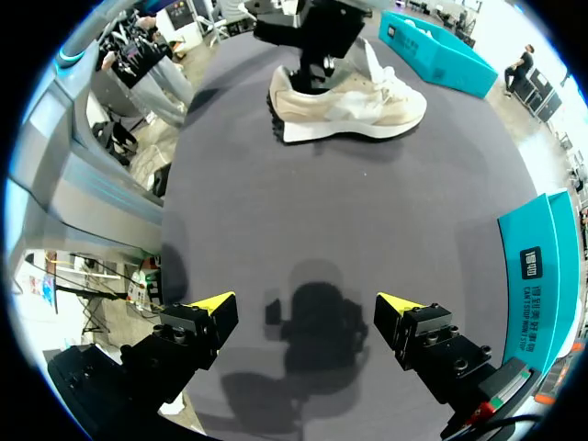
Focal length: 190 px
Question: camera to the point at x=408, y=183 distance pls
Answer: 275 mm

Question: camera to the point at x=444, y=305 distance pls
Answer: 222 mm

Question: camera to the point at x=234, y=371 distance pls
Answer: 216 mm

